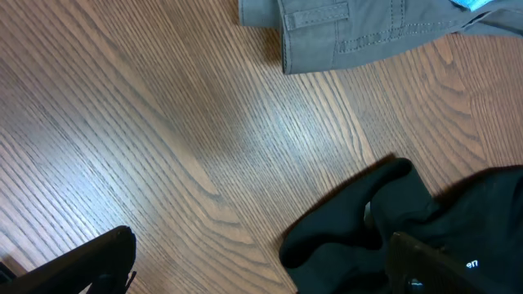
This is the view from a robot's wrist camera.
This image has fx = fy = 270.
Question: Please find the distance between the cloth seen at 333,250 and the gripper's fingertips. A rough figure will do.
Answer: 0.21 m

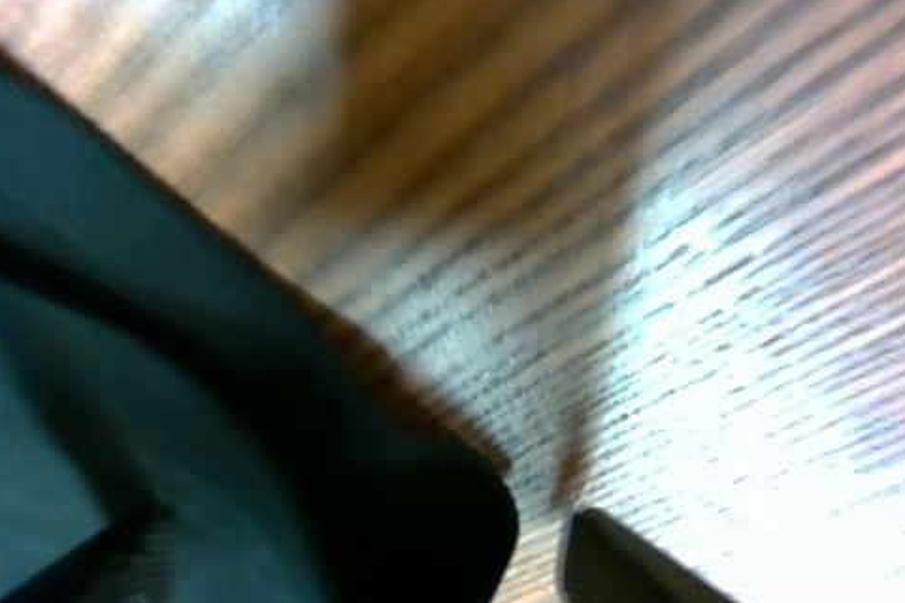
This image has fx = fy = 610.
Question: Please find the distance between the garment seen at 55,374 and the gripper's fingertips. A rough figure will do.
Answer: 0.05 m

